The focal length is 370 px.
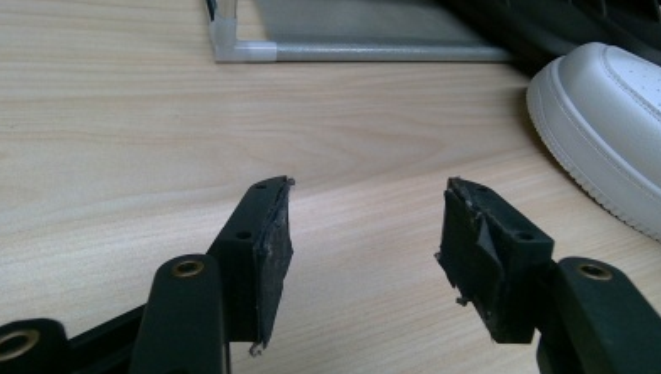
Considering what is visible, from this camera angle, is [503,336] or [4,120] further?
[4,120]

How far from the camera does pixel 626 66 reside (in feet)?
0.72

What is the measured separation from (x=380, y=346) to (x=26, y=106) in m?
0.19

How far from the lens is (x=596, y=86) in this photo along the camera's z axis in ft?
0.70

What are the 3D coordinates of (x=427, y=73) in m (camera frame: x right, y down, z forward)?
(0.069, -0.081, 0.259)

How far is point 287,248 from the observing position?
100 mm

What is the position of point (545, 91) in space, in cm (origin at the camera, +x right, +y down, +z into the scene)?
(14.0, -6.2, 23.5)

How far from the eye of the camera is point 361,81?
23.4 centimetres

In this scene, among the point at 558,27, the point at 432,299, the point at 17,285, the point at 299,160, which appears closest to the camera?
the point at 17,285

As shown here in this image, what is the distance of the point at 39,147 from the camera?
0.16 meters

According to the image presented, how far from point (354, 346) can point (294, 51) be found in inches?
6.65

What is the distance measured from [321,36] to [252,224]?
19.5 cm

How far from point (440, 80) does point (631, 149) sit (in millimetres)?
120

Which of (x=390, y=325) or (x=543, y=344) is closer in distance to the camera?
(x=543, y=344)

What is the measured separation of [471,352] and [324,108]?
144 millimetres

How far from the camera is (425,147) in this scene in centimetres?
21.3

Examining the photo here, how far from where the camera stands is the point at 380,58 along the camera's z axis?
9.75 inches

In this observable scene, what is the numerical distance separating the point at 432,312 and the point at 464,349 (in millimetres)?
19

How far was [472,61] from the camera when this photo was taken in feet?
0.93

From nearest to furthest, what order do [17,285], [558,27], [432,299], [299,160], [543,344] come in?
[543,344] < [17,285] < [432,299] < [299,160] < [558,27]

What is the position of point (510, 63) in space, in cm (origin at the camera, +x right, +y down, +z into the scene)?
(14.8, -10.2, 29.7)

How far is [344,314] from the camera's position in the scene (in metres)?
0.14

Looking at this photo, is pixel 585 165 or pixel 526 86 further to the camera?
pixel 526 86
